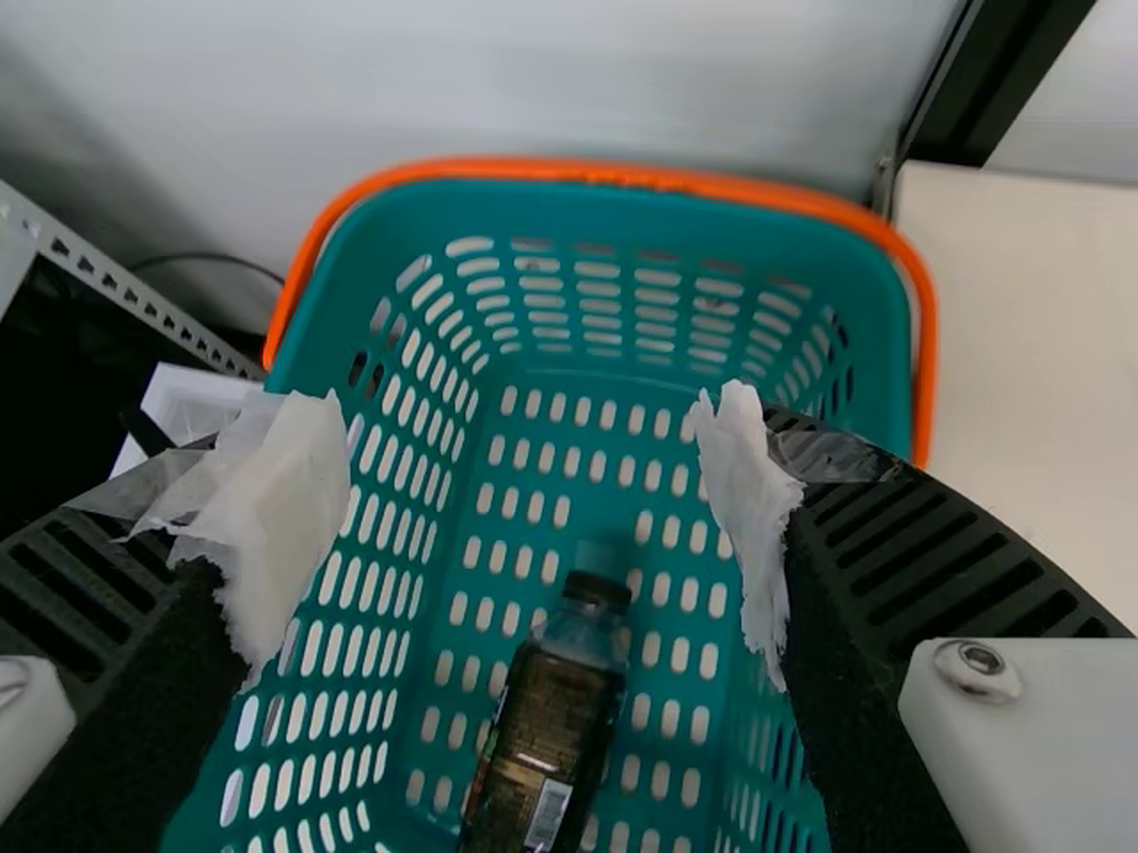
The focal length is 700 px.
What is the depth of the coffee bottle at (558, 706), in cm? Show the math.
Actual size ≈ 6.2 cm
Opposite edges: (504, 689), (614, 725)
Apparent size = √((614 − 504)² + (725 − 689)²) = 116 px
Depth = focal length × actual size / apparent size = 700 × 6.2 / 116 = 37.4 cm
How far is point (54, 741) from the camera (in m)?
0.066
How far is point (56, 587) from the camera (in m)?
0.084
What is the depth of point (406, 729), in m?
0.439
